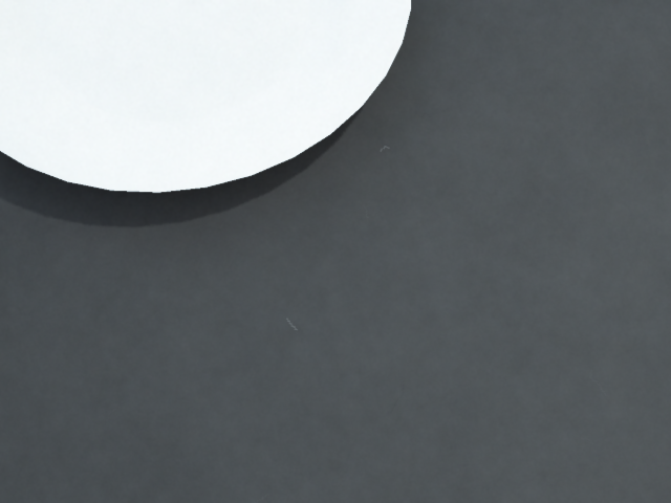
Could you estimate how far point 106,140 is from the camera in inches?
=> 24.4 inches.
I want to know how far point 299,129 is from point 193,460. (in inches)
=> 7.0 inches.
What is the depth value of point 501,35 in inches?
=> 26.1 inches.
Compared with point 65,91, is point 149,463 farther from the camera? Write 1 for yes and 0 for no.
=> 0
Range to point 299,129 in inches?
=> 24.0 inches.
